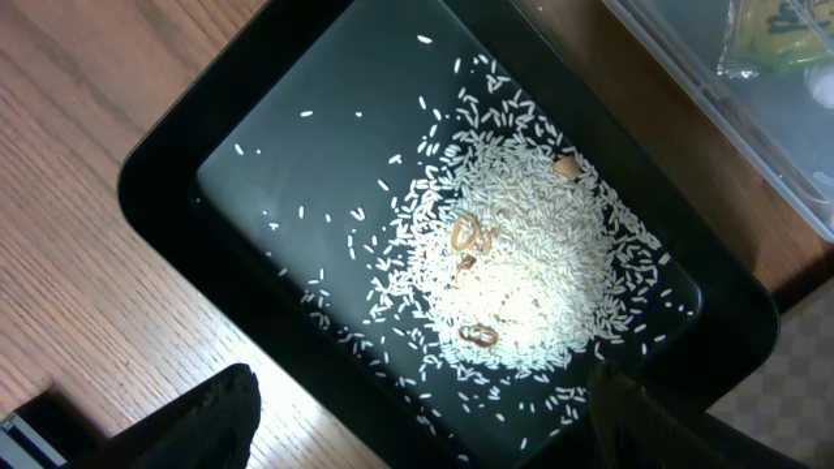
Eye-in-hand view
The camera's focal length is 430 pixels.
Determine the vertical component, in the gripper camera image, of the black tray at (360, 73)'s offset from the gripper's pointing line. [metres] Answer: up: 0.052 metres
what's the side-to-side gap from the fingers to the black tray
[metres] Answer: left: 0.030 metres
